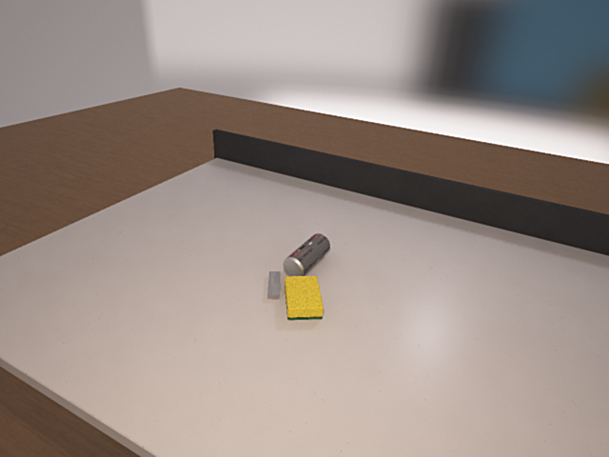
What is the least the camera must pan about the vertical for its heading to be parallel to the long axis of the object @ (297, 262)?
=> 29 deg
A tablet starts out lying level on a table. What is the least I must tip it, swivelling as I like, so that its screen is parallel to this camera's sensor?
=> 61 deg
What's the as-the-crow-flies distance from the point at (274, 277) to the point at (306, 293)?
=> 10.3cm
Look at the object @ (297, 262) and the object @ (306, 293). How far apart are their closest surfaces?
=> 1.6cm
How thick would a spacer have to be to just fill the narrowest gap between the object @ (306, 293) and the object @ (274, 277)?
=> 1.0cm
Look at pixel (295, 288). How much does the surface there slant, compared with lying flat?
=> 0 deg
